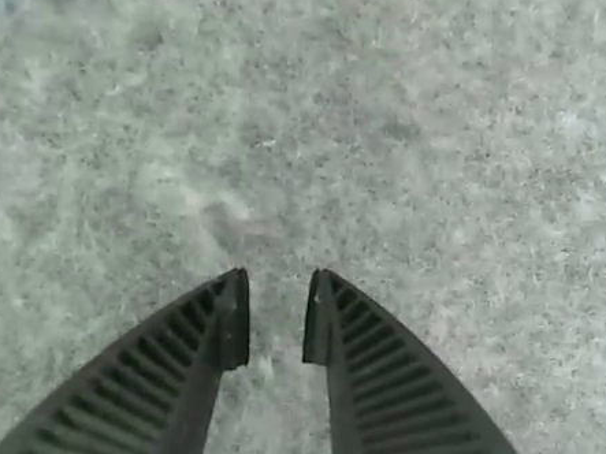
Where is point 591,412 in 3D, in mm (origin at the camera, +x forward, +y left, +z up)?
(168, -76, -49)

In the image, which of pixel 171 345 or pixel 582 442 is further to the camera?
pixel 582 442

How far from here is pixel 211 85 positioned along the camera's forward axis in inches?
5.86

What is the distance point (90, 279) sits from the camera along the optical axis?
0.455ft

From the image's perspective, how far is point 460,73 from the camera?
0.549ft

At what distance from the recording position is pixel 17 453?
0.267 feet

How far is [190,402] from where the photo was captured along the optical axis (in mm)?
99

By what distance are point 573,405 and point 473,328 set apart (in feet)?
0.114

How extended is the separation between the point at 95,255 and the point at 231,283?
0.114ft

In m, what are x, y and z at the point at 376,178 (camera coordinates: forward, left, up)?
(0.158, -0.019, 0.012)

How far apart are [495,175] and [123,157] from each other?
0.097 metres

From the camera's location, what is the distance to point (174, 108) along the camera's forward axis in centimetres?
14.6

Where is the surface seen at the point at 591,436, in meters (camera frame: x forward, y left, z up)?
(0.168, -0.076, -0.055)

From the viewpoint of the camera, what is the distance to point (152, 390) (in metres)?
0.097

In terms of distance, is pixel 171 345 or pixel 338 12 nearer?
pixel 171 345

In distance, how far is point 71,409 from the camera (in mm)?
90

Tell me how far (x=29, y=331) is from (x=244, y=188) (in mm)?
57

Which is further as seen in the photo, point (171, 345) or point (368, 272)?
point (368, 272)

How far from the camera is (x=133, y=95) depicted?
143mm

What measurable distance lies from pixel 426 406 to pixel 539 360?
83 mm

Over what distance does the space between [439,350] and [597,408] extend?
0.048 m
